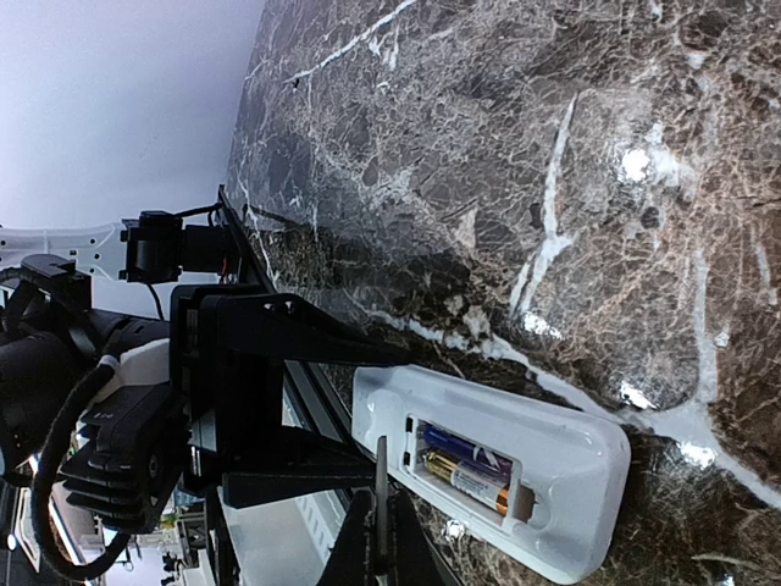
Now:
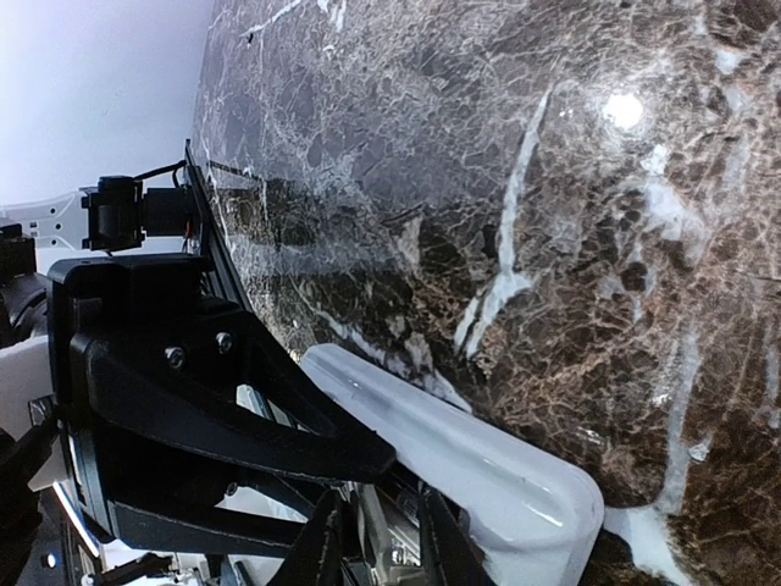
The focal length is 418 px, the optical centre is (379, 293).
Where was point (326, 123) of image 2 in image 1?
[382, 147]
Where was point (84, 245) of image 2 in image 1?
[121, 277]
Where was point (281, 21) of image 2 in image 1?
[330, 65]
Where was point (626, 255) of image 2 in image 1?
[642, 204]
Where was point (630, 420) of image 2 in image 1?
[663, 329]
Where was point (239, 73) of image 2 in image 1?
[284, 115]
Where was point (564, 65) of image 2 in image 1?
[584, 79]
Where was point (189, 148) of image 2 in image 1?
[223, 192]
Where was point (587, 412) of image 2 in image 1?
[628, 332]
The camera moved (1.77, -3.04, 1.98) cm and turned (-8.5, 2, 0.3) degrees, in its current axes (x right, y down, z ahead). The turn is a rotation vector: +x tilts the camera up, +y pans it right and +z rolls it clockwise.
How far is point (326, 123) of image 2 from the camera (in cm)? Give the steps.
Same point in image 1: (382, 147)
Lens distortion: too large to triangulate
Estimated depth ≈ 17.6 cm
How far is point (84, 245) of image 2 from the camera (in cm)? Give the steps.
Same point in image 1: (121, 277)
Lens distortion: too large to triangulate
Estimated depth ≈ 38.0 cm
